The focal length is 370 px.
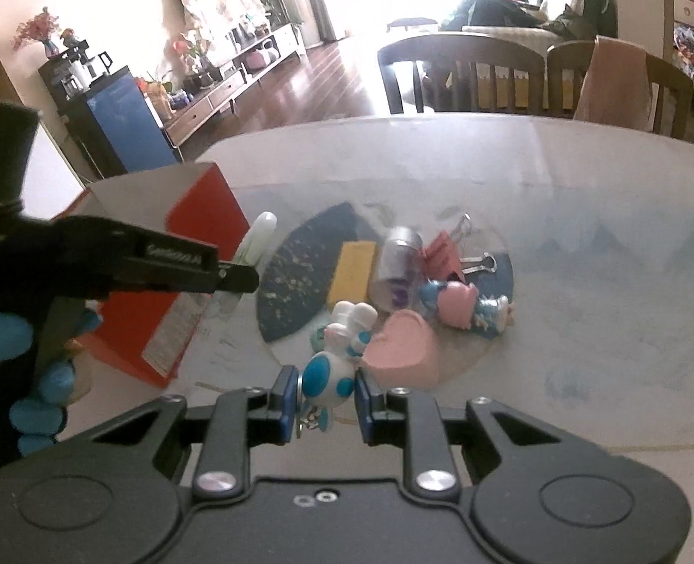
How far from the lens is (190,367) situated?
30.2 centimetres

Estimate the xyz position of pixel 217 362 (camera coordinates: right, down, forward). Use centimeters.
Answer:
(-11.2, 7.0, 29.9)

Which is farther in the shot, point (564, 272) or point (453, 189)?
point (453, 189)

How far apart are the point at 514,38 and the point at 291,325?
1538mm

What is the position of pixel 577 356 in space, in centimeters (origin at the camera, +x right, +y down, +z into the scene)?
(16.6, 5.2, 22.2)

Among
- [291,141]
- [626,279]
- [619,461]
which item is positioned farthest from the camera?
[291,141]

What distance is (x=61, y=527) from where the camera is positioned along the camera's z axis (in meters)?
0.03

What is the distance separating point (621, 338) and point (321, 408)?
0.24 m

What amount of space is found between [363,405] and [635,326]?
0.25 meters

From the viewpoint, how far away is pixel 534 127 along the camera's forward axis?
0.41m

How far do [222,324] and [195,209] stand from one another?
0.11 metres

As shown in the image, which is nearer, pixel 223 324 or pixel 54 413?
pixel 54 413

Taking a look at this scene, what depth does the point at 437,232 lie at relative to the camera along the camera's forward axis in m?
0.34

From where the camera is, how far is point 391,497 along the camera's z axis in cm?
5.2

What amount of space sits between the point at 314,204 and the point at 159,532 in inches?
15.71

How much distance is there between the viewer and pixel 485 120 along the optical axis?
1.471 feet

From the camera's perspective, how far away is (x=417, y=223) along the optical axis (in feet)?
1.16

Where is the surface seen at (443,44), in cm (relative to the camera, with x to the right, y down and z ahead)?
(23.5, -56.1, 71.7)

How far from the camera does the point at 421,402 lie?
90 millimetres

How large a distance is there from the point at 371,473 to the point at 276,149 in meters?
0.48

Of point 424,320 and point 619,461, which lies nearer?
point 619,461

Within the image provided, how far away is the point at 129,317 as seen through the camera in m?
0.25

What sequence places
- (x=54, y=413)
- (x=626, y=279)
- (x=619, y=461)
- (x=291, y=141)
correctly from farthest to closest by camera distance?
(x=291, y=141) → (x=626, y=279) → (x=54, y=413) → (x=619, y=461)
